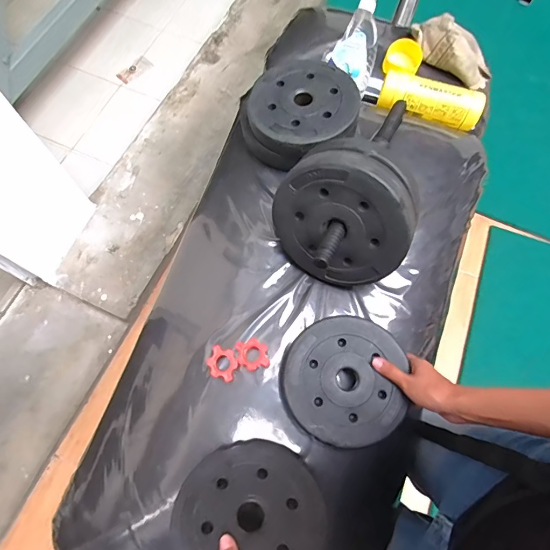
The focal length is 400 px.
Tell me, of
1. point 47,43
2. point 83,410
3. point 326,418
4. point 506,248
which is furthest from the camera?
point 47,43

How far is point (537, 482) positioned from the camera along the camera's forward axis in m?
0.340

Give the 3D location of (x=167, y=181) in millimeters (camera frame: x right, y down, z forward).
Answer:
(-359, -314, 1337)

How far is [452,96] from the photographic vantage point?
701 millimetres

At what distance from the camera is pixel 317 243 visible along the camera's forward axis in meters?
0.567

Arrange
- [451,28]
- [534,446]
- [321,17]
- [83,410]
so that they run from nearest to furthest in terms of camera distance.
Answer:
[534,446] < [451,28] < [321,17] < [83,410]

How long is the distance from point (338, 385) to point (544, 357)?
984 millimetres

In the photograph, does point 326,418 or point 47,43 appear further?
point 47,43

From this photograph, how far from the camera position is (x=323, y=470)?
0.542 meters

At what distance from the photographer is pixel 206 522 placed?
443 mm

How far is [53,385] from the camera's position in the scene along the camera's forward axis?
3.680ft

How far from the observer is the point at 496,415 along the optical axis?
43.0 cm

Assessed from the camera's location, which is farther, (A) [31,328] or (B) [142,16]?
(B) [142,16]

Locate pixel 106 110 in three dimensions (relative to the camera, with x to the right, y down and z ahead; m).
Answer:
(-0.770, -0.752, 1.826)

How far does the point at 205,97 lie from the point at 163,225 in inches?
21.89

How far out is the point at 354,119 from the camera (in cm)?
62.5

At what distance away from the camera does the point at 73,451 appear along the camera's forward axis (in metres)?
1.109

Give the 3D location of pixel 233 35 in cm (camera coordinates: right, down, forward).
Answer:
(-16.3, -95.0, 158.6)

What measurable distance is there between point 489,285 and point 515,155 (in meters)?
0.699

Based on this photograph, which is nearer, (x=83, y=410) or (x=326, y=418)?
(x=326, y=418)

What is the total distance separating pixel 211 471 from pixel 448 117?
68.8 cm

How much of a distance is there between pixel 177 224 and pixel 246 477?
93.1cm

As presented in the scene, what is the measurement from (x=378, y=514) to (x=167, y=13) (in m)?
2.215
